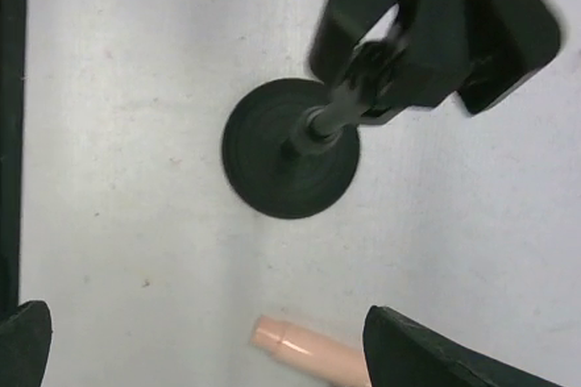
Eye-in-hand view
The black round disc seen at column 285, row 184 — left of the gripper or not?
no

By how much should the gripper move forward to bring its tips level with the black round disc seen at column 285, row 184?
0.222 meters

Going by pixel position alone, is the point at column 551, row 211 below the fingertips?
no

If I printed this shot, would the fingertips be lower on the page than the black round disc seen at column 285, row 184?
yes

